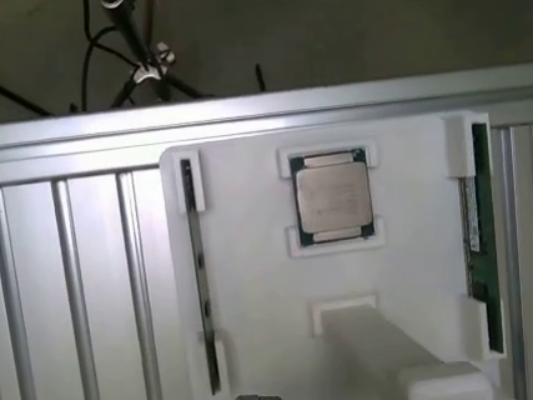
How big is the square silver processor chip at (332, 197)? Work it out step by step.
Physical size ≈ 5.0 cm
Endpoints: (327, 154), (338, 239)
Size in pixels = √((338 - 327)² + (239 - 154)²) = 86 px
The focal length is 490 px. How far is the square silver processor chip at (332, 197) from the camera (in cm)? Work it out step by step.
Depth = focal length × physical size / size in pixels = 490 × 5.0 / 86 = 28.5 cm
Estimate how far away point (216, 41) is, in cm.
111.5
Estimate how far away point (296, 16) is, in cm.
112.2
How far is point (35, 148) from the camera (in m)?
0.30
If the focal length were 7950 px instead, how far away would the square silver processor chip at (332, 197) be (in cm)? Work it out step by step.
Depth = focal length × physical size / size in pixels = 7950 × 5.0 / 86 = 462.2 cm
